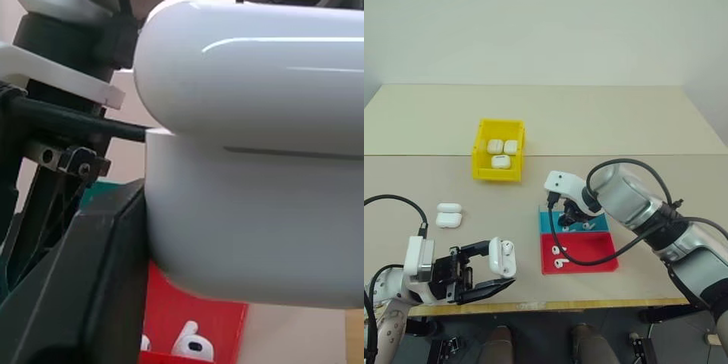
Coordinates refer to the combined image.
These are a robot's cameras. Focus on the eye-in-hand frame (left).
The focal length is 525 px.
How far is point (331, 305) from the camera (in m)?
0.090
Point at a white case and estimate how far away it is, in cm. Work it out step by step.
Position in the image: (293, 168)
Edges: (285, 304), (311, 8)
Size in pixels = sqrt((311 - 285)^2 + (304 - 8)^2) = 297 px
True size ≈ 4.9 cm
Distance from the camera = focal length * true size / size in pixels = 525 * 4.9 / 297 = 8.7 cm
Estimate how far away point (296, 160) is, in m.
0.083
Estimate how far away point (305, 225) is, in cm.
8.6
